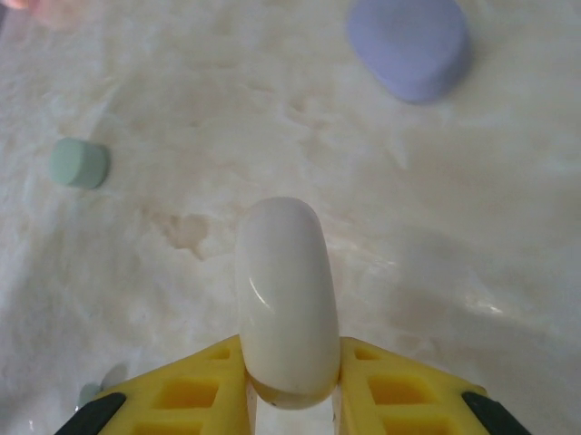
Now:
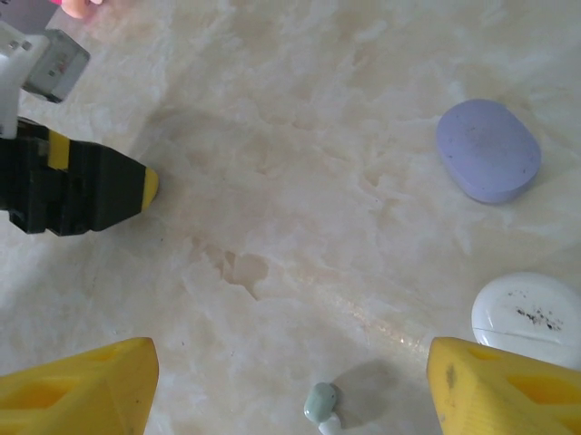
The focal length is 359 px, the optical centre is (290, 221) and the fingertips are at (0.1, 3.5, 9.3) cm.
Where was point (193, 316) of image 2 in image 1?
[149, 288]
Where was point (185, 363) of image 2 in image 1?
[148, 336]
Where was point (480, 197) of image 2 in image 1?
[406, 94]
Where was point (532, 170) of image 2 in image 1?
[454, 40]
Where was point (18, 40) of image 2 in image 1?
out of view
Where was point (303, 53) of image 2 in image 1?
out of view
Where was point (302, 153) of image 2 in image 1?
[229, 94]
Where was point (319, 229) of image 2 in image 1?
[251, 174]
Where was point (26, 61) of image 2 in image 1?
out of view
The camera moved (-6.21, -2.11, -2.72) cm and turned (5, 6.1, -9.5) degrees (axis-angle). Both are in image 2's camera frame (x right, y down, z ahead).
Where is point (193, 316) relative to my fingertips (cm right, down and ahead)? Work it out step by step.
In image 1: (149, 288)
Lens distortion: small
With the camera's turn undone = (149, 288) rotated by (-5, -6.1, 9.5) degrees = (87, 296)
Disparity in x = 87 - 193 = -106 px
Pixels from centre = 87 - 290 = -203 px
Depth = (focal length × move right - pixels from centre × move ahead) / disparity = (359 × (-6.21) - (-203) × (-2.72)) / (-106) = (-2229.39 - 552.16) / (-106) = -2781.55 / (-106) = 26.2 cm
Right of the camera = (x - centre x) × depth / focal length = (193 - 290) × 26.2 / 359 = -7.1 cm
Down from the camera = (y - centre y) × depth / focal length = (316 - 221) × 26.2 / 359 = 6.9 cm
Offset = (right, down, depth) - fingertips = (-7.1, 6.9, 26.2) - (0.1, 3.5, 9.3) = (-7.2, 3.4, 16.9) cm
If I closed now, would that point be between the fingertips? no
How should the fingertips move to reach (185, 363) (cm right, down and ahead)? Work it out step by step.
In image 1: (148, 336)
Lens distortion: small
With the camera's turn undone = (148, 336) rotated by (-5, -6.1, 9.5) degrees = (75, 348)
Disparity in x = 75 - 185 = -110 px
Pixels from centre = 75 - 290 = -215 px
Depth = (focal length × move right - pixels from centre × move ahead) / disparity = (359 × (-6.21) - (-215) × (-2.72)) / (-110) = (-2229.39 - 584.8) / (-110) = -2814.19 / (-110) = 25.6 cm
Right of the camera ≈ -7.6 cm
Down from the camera ≈ 10.3 cm
Offset = (right, down, depth) - fingertips = (-7.6, 10.3, 25.6) - (0.1, 3.5, 9.3) = (-7.7, 6.8, 16.3) cm
If I closed now, would that point be between the fingertips? no
